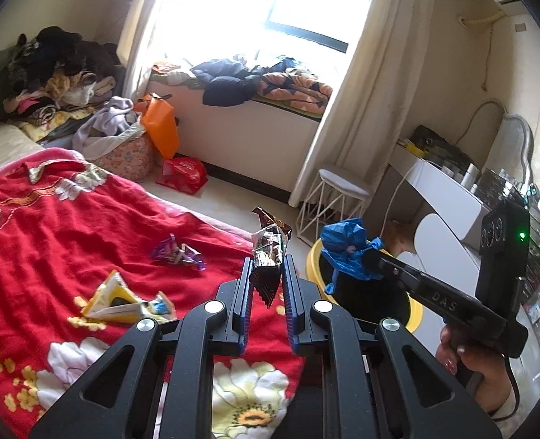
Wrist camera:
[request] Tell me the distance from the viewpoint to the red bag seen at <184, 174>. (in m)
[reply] 1.359 metres
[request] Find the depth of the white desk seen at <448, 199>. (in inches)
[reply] 24.0 inches
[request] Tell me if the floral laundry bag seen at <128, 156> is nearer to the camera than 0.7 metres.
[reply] no
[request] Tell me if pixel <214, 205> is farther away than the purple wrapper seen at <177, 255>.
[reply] yes
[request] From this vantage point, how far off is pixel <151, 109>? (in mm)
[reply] 1112 millimetres
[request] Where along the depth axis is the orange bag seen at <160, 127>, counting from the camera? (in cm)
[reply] 120.8 centimetres
